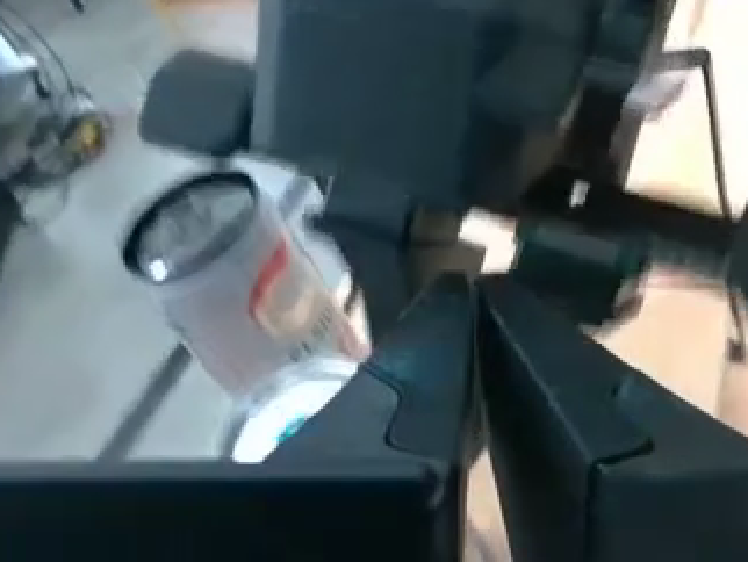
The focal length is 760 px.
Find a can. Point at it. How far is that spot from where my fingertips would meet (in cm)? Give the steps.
Where the fingertips would meet: pixel (473, 306), depth ≈ 11.0 cm
Can: pixel (254, 316), depth ≈ 26.1 cm
Forward = object depth − fingertip depth = 26.1 − 11.0 = 15.1 cm
Right of the fingertips ≈ -6.2 cm
Down from the fingertips ≈ 3.0 cm
Straight-line distance = √(forward² + right² + down²) = √(15.1² + (-6.2)² + 3.0²) = 16.6 cm
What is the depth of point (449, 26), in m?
0.103
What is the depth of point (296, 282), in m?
0.273
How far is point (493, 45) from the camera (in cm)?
10.1
